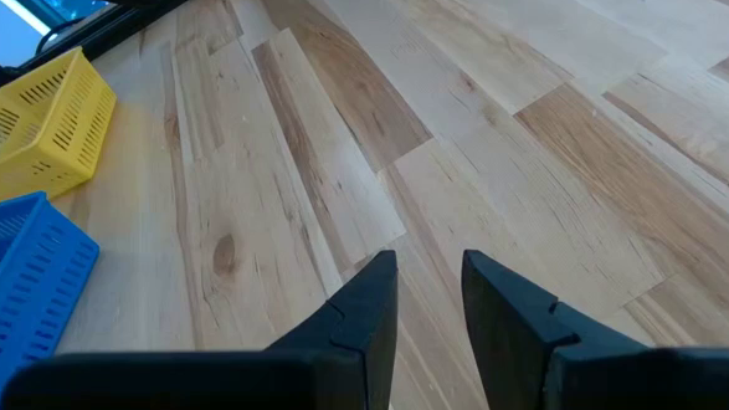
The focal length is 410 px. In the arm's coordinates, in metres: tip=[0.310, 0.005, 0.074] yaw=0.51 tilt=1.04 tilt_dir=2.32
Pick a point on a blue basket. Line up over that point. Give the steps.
Blue basket: pixel (45, 254)
Spot straight below the gripper: (494, 352)
Gap right in the picture ~ -0.275 m
Gap up in the picture ~ 0.076 m
Picture right, in the arm's axes = (cos(yaw), sin(yaw)) = (cos(0.51), sin(0.51)) = (0.873, 0.488)
Picture up, in the arm's axes = (-sin(yaw), cos(yaw)) = (-0.488, 0.873)
Move = gap right * picture right + gap up * picture up = -0.275 * (0.873, 0.488) + 0.076 * (-0.488, 0.873) = (-0.277, -0.068) m
Goal = tip + move = (0.310, 0.005) + (-0.277, -0.068) = (0.033, -0.063) m
Length of the move = sqrt((-0.277)**2 + (-0.068)**2) = 0.285 m
Lined up to begin with (within 0.02 m)? 0.285 >= 0.02, so no
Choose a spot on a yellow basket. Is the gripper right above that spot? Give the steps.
Yellow basket: pixel (54, 106)
Spot straight below the gripper: (494, 352)
Gap right in the picture ~ -0.339 m
Gap up in the picture ~ 0.221 m
Picture right, in the arm's axes = (cos(yaw), sin(yaw)) = (cos(0.51), sin(0.51)) = (0.873, 0.488)
Picture up, in the arm's axes = (-sin(yaw), cos(yaw)) = (-0.488, 0.873)
Move = gap right * picture right + gap up * picture up = -0.339 * (0.873, 0.488) + 0.221 * (-0.488, 0.873) = (-0.404, 0.028) m
Goal = tip + move = (0.310, 0.005) + (-0.404, 0.028) = (-0.094, 0.033) m
Length of the move = sqrt((-0.404)**2 + 0.028**2) = 0.405 m
Lined up (within 0.02 m)? 0.405 >= 0.02, so no
